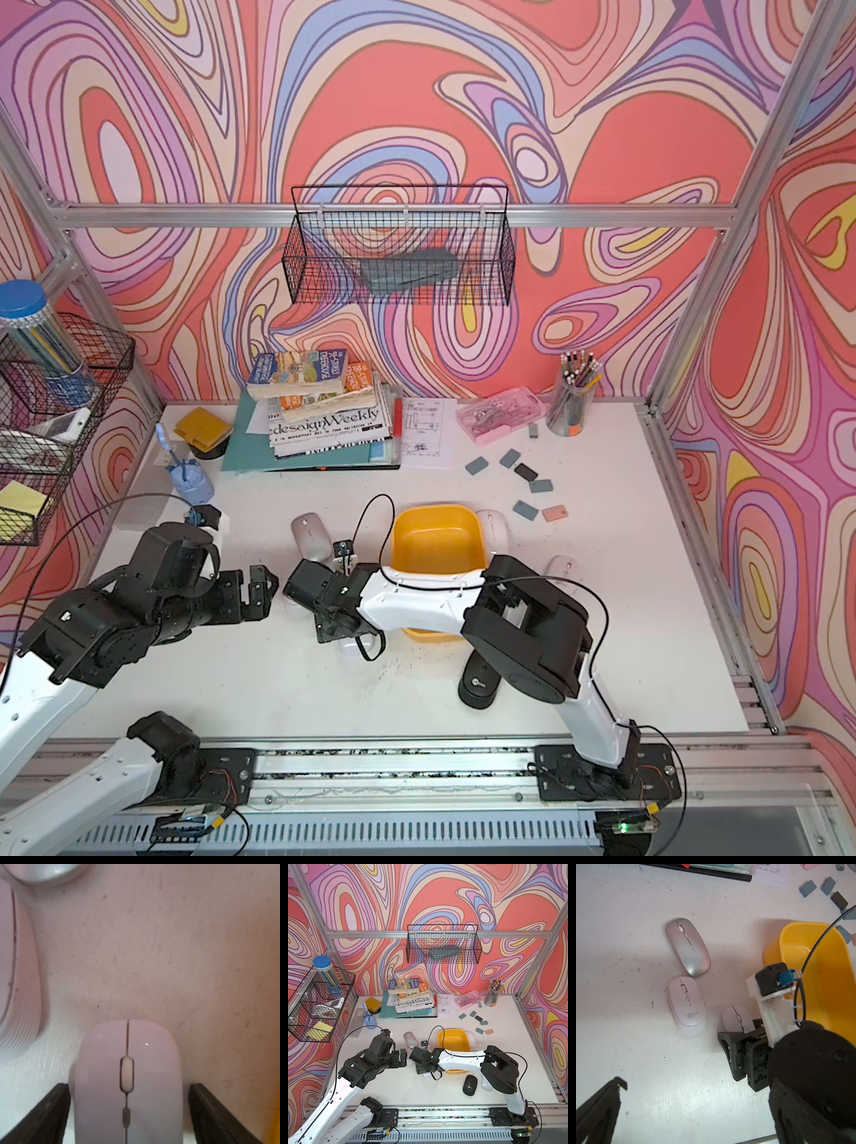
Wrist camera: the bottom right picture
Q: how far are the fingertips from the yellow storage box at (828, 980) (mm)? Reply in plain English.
About 411 mm straight-line.
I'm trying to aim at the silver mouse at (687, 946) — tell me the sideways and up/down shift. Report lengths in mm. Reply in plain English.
Move 11 mm left and 42 mm up to align with the silver mouse at (687, 946).
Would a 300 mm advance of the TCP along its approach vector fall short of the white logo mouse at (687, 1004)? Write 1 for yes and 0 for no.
0
